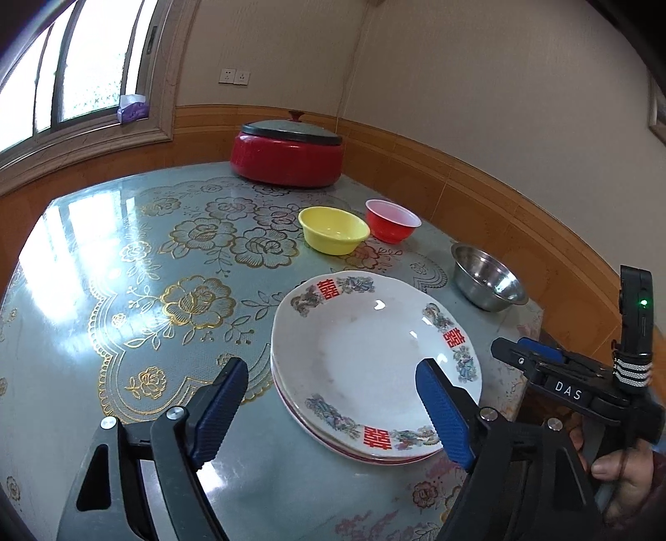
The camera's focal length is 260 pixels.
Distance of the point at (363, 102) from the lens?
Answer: 140.8 centimeters
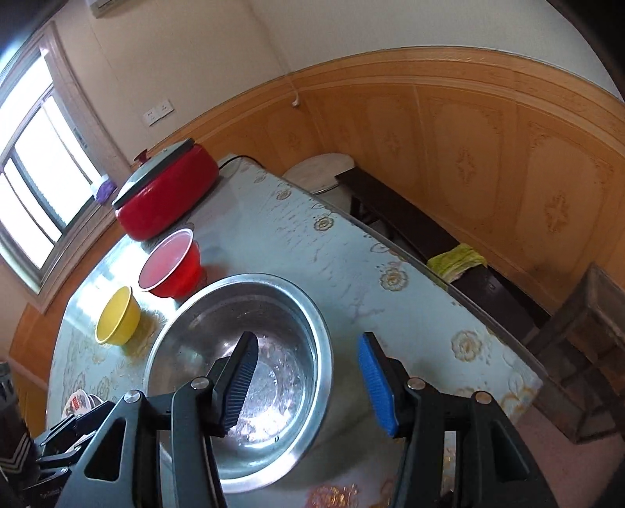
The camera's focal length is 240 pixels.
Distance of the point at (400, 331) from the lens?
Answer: 19.0 centimeters
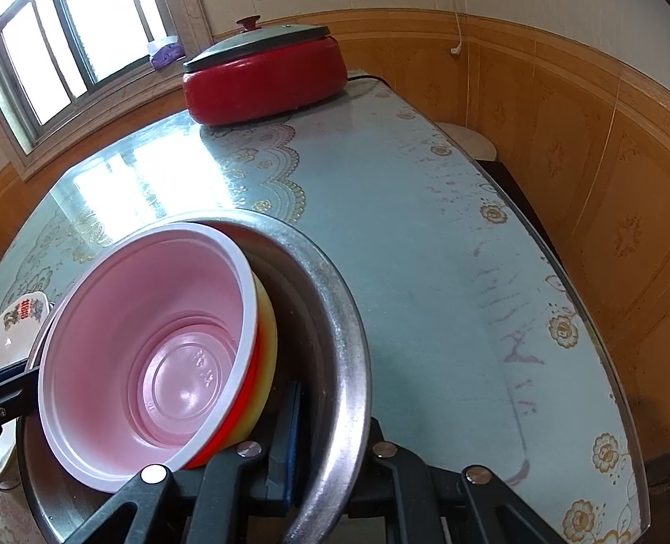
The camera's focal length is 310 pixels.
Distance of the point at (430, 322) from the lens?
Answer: 20.1 centimeters
